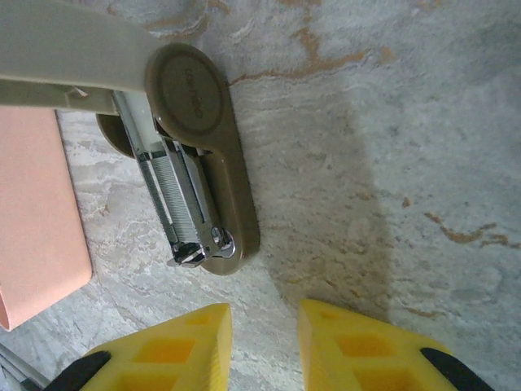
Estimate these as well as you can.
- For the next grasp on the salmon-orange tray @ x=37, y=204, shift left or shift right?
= left
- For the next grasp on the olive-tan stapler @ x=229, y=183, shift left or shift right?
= left
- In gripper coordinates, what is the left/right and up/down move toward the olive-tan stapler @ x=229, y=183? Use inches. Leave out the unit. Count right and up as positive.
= [-0.4, 1.4]
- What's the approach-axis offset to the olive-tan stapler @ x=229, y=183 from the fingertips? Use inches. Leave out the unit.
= 0.5
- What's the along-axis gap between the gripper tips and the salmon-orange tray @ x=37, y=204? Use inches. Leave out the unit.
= 2.8
